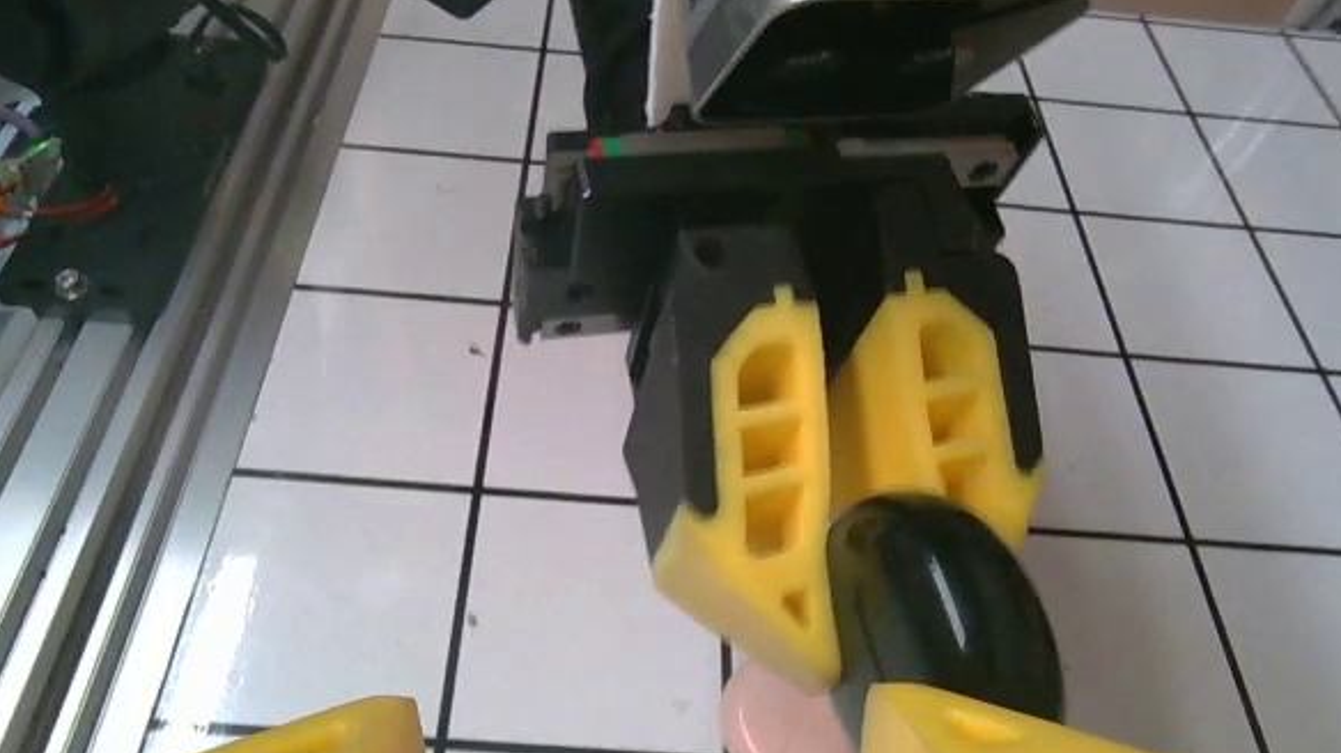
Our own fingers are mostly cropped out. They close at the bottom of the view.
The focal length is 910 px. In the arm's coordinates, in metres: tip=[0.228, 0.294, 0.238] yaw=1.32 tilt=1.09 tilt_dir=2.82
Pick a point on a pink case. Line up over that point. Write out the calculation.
Pink case: at (788, 735)
Where the gripper would land: below the image
Offset right in the image: about 0.079 m
Offset up in the image: about 0.061 m
Image right, in the arm's axes = (cos(yaw), sin(yaw)) = (cos(1.32), sin(1.32)) = (0.248, 0.969)
Image up, in the arm's axes = (-sin(yaw), cos(yaw)) = (-0.969, 0.248)
Move = offset right * image right + offset up * image up = 0.079 * (0.248, 0.969) + 0.061 * (-0.969, 0.248) = (-0.040, 0.092) m
Target = tip + move = (0.228, 0.294) + (-0.040, 0.092) = (0.188, 0.386) m
Length of the move = sqrt((-0.040)^2 + 0.092^2) = 0.100 m
Lined up before moving (within 0.02 m)? 0.100 >= 0.02, so no
